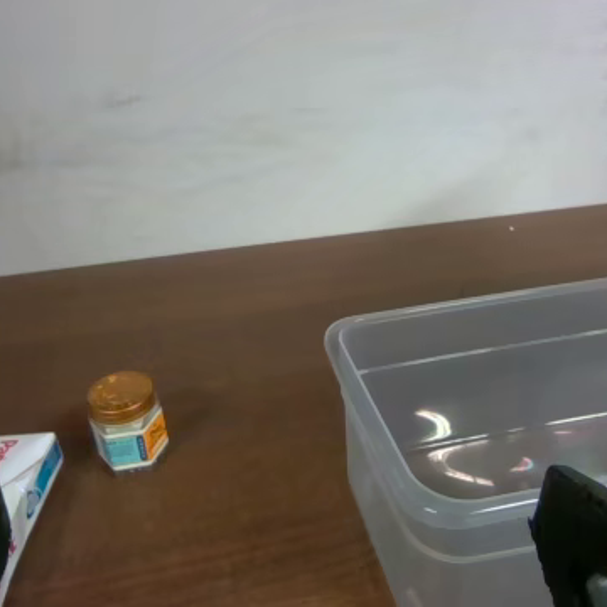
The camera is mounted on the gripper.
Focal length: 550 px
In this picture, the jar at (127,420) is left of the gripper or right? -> Left.
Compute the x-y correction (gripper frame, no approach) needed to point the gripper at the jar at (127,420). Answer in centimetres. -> Left: 8.7 centimetres, down: 12.8 centimetres.
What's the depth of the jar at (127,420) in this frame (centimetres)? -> 31.8 centimetres.
